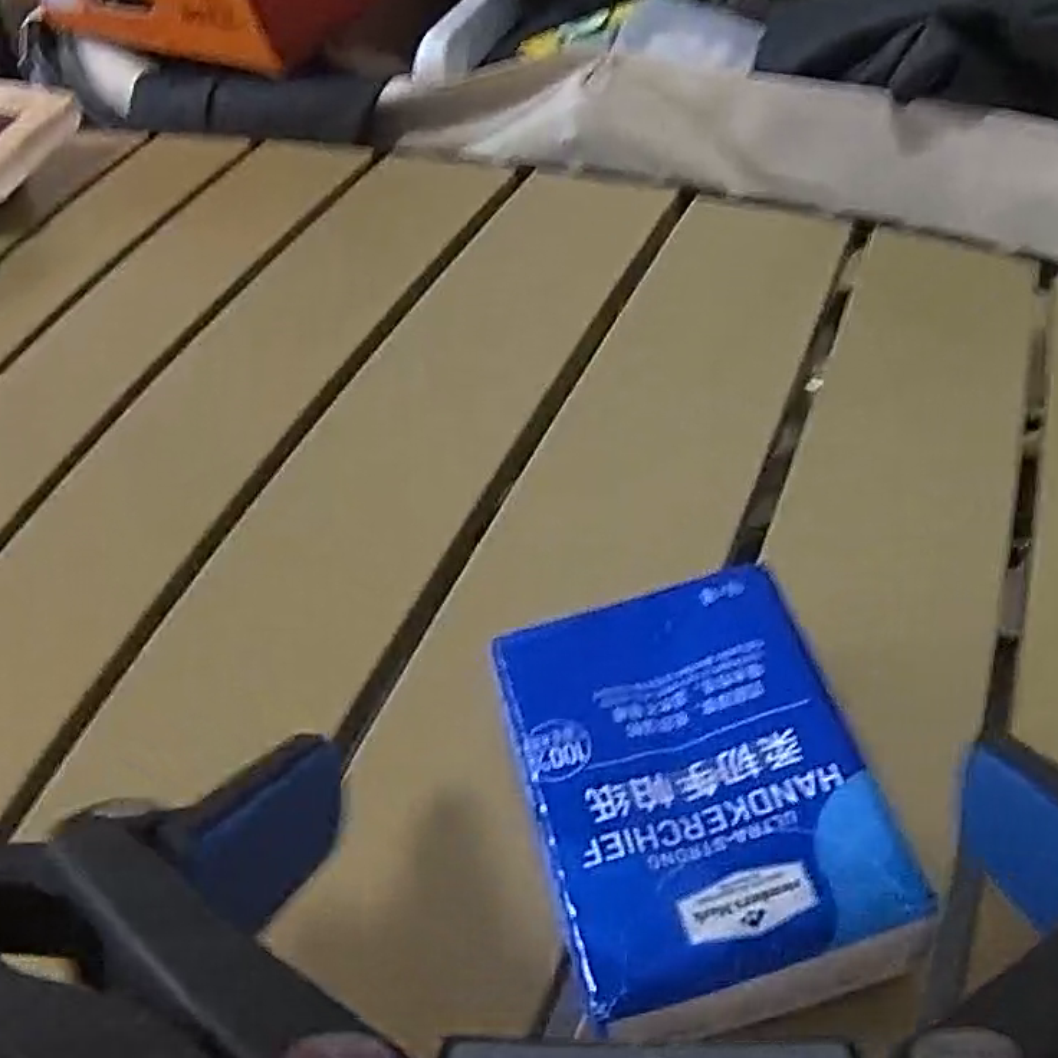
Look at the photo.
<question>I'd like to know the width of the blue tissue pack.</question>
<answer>5.2 centimetres.</answer>
